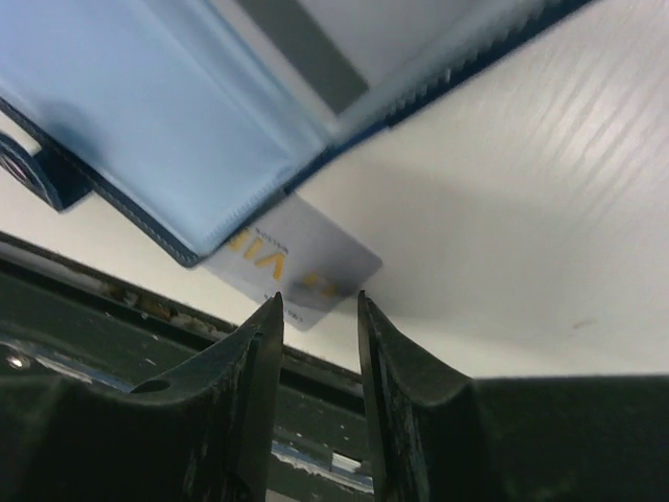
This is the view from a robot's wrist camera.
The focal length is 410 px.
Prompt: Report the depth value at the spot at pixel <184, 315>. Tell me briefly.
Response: 0.189 m, roughly.

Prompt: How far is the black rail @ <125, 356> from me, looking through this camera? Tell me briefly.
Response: It's about 0.219 m away.

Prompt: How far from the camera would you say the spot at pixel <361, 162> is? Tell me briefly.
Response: 0.115 m or so.

